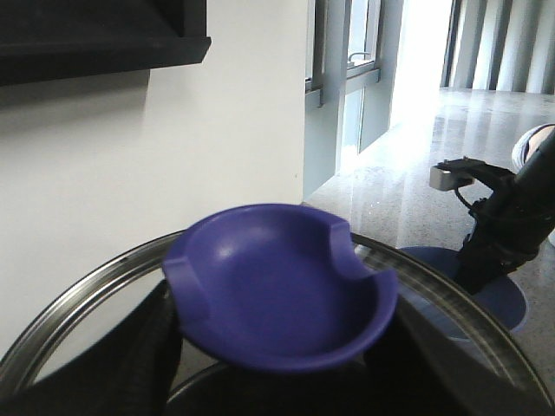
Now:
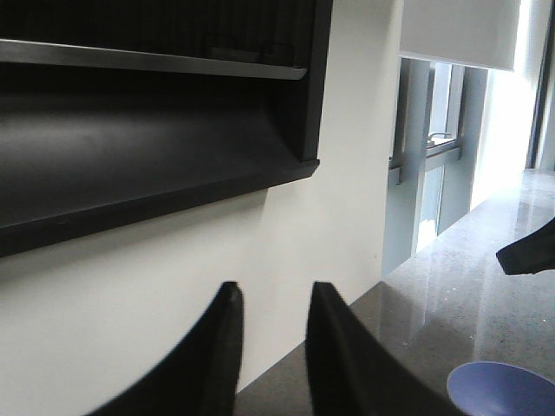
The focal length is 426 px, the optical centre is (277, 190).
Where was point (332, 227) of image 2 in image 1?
[242, 140]
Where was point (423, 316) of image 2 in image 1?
hidden
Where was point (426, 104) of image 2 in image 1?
[344, 17]
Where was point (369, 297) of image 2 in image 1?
hidden
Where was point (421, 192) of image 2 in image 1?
[342, 114]
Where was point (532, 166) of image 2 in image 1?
[446, 85]
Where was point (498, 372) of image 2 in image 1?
hidden
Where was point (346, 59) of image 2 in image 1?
out of view
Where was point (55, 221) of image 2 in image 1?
out of view
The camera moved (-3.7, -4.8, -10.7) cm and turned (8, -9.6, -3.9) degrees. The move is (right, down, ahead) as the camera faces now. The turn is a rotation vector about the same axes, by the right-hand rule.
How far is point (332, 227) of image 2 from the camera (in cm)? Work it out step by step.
In image 1: (242, 140)
Lens distortion: small
With the camera's turn undone = (242, 140) rotated by (-8, 9.6, 3.9) degrees = (315, 200)
Shift in y = 200 - 227 = -27 px
Pixels from centre = 200 - 190 = 10 px
Depth = (focal length · move down - pixels from centre · move ahead) / shift = (426 · (-4.8) - 10 · (-10.7)) / (-27) = (-2044.8 - (-107)) / (-27) = -1937.8 / (-27) = 71.8 cm
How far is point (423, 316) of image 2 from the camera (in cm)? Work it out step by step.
In image 1: hidden, so can't triangulate
Depth by eye ≈ 79.2 cm
